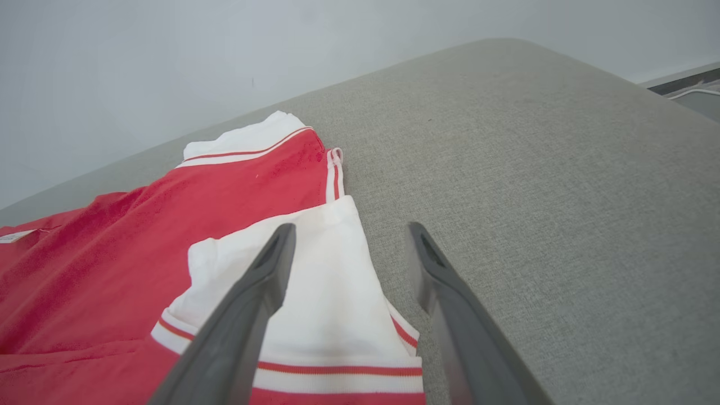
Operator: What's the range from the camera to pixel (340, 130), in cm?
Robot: 29.0 cm
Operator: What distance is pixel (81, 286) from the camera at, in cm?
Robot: 20.0 cm
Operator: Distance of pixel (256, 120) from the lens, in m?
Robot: 0.369 m
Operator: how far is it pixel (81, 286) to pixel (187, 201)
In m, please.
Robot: 0.097 m
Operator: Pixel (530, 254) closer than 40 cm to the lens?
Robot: yes
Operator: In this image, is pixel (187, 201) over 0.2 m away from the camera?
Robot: yes
